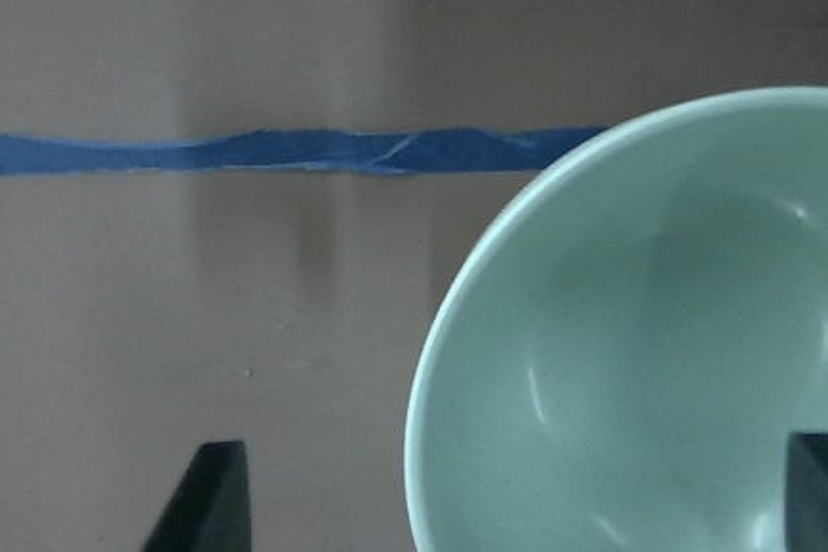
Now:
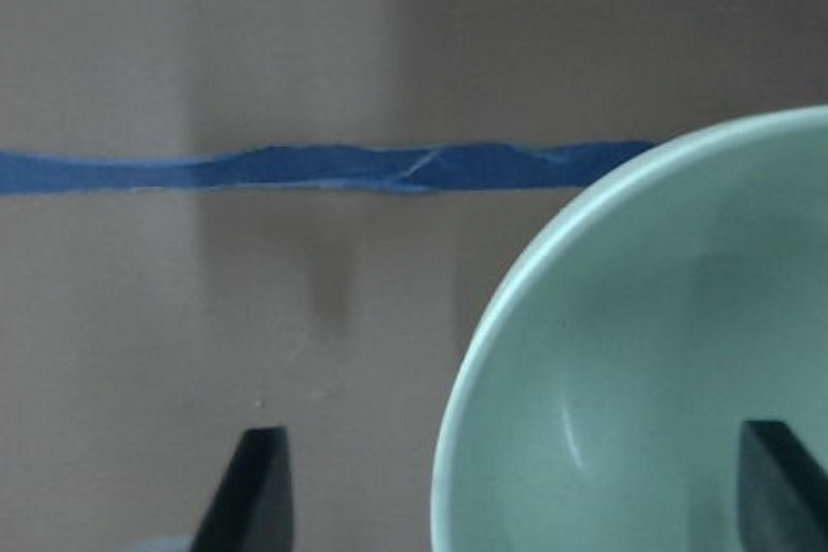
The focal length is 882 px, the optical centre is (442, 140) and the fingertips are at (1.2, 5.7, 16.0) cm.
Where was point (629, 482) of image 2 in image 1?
[594, 446]
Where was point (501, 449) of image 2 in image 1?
[471, 411]
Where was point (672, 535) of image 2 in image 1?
[636, 496]
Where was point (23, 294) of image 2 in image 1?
[27, 270]
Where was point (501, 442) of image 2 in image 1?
[471, 404]
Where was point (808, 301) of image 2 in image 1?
[758, 278]
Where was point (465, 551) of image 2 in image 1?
[437, 510]
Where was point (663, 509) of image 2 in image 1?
[627, 471]
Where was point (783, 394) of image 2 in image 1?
[736, 365]
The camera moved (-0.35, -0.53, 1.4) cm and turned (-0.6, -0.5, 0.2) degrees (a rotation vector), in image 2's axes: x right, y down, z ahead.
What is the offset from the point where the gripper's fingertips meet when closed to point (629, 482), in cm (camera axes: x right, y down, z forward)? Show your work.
Same point in image 1: (594, 446)
Lens distortion: small
Without the rotation = (594, 446) rotated by (0.6, 0.5, -0.2) degrees = (602, 436)
Disparity in y = 436 - 482 = -46 px
Pixels from centre = 436 - 140 = 296 px
Depth = (focal length · move down - pixels from centre · move ahead) / disparity = (882 · (-0.53) - 296 · 1.4) / (-46) = (-467.46 - 414.4) / (-46) = -881.86 / (-46) = 19.2 cm
Right of the camera = (x - centre x) · depth / focal length = (629 - 442) · 19.2 / 882 = 4.1 cm
Down from the camera = (y - centre y) · depth / focal length = (482 - 140) · 19.2 / 882 = 7.4 cm
From the fingertips = (right, down, depth) - fingertips = (4.1, 7.4, 19.2) - (1.2, 5.7, 16.0) = (2.9, 1.7, 3.2) cm
Between the fingers? no
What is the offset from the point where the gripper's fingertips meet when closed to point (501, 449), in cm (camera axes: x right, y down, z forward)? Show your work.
Same point in image 1: (471, 411)
Lens distortion: small
Without the rotation = (471, 411) rotated by (0.6, 0.5, -0.2) degrees = (480, 401)
Disparity in y = 401 - 449 = -48 px
Pixels from centre = 401 - 140 = 261 px
Depth = (focal length · move down - pixels from centre · move ahead) / disparity = (882 · (-0.53) - 261 · 1.4) / (-48) = (-467.46 - 365.4) / (-48) = -832.86 / (-48) = 17.4 cm
Right of the camera = (x - centre x) · depth / focal length = (501 - 442) · 17.4 / 882 = 1.2 cm
Down from the camera = (y - centre y) · depth / focal length = (449 - 140) · 17.4 / 882 = 6.1 cm
From the fingertips = (right, down, depth) - fingertips = (1.2, 6.1, 17.4) - (1.2, 5.7, 16.0) = (0.0, 0.4, 1.4) cm
Between the fingers? maybe
